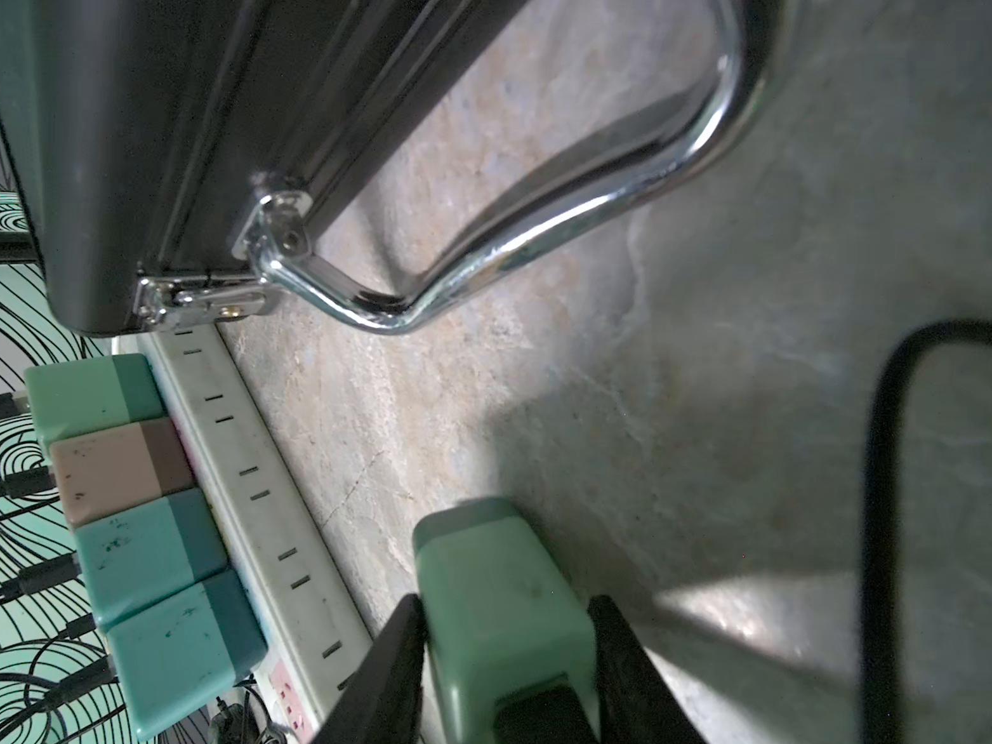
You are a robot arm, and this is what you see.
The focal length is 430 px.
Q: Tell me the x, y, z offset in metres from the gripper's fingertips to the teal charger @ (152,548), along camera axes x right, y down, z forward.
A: (-0.152, 0.019, 0.091)
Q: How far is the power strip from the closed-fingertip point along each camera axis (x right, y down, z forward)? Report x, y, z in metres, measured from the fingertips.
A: (-0.075, 0.049, 0.080)
